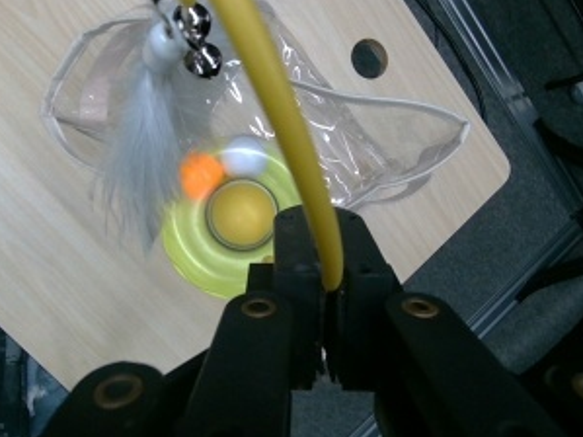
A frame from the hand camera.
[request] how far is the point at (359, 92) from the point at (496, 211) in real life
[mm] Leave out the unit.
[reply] 974
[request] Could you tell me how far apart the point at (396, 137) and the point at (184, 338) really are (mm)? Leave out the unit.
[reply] 353
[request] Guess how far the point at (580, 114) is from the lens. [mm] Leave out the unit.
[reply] 1376
